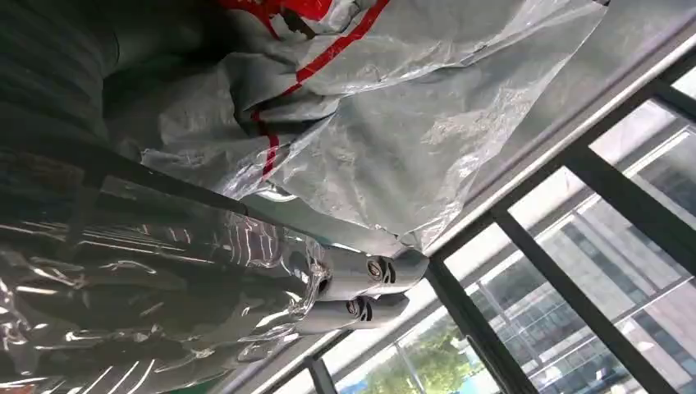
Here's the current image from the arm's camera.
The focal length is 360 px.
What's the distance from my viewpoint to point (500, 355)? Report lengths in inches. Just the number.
89.8
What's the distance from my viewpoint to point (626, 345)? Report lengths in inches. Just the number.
77.7
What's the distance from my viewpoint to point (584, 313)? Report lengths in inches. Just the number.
83.4
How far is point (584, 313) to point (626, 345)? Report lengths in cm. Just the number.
23.8
